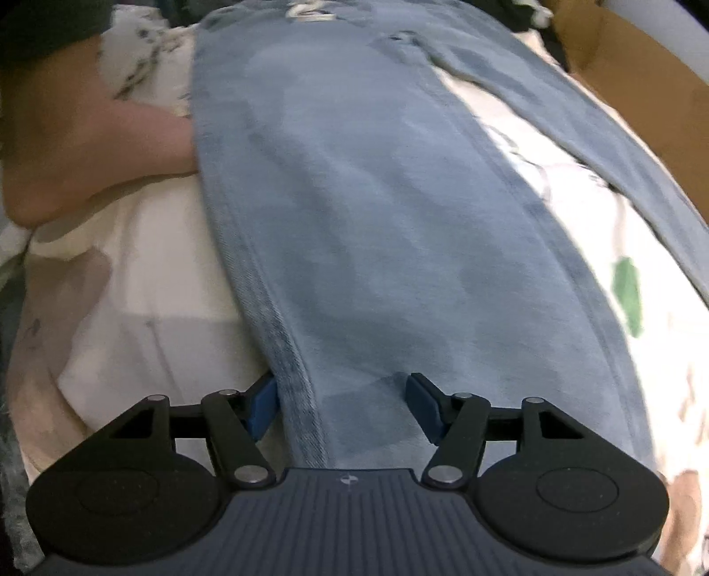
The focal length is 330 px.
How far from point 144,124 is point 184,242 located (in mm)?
99

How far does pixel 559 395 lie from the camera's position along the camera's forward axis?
0.156 metres

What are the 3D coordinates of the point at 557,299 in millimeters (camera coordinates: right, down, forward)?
(131, -2, 181)

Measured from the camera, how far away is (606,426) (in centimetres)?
14.6

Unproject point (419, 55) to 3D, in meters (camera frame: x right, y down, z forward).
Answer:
(0.089, -0.322, 0.336)

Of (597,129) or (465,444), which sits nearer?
(465,444)

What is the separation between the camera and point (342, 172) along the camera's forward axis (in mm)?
222

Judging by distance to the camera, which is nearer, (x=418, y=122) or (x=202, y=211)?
(x=202, y=211)

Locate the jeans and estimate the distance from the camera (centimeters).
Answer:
(377, 200), 21.1 centimeters

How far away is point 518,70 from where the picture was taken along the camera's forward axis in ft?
1.179

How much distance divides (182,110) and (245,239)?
0.220m

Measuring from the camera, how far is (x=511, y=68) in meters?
0.357

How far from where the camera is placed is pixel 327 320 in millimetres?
164

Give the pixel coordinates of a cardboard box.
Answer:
(643, 80)

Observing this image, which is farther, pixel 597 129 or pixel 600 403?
pixel 597 129

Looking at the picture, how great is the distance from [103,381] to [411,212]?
8.92 inches

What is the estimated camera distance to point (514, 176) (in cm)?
23.9

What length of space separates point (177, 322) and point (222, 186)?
0.102m

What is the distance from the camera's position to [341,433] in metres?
0.136
